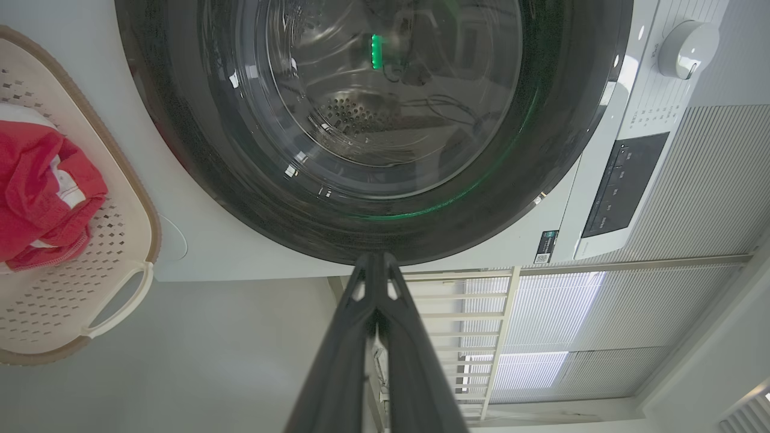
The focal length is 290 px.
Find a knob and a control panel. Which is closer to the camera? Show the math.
Knob: pixel (686, 48), depth ≈ 27.5 cm
Control panel: pixel (625, 181), depth ≈ 38.1 cm
Comparison: 27.5 < 38.1
Closer to the camera: knob
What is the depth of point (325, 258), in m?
0.402
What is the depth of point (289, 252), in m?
0.449
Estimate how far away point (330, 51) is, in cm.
32.5
